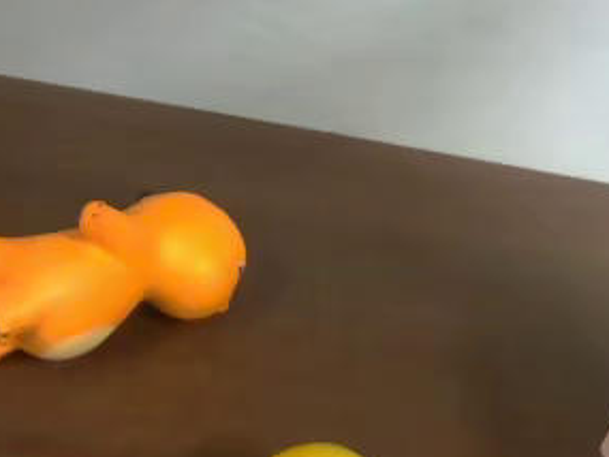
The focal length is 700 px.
the spot at pixel x=330, y=319 vs the spot at pixel x=67, y=285 nearer: spot at pixel x=67, y=285
the spot at pixel x=469, y=99 vs the spot at pixel x=473, y=274 nearer: spot at pixel x=473, y=274
the spot at pixel x=101, y=229 vs the spot at pixel x=550, y=270 nearer: spot at pixel x=101, y=229
the spot at pixel x=152, y=35 depth (cm): 60
range the spot at pixel x=550, y=270 to the spot at pixel x=473, y=274 (cm): 6
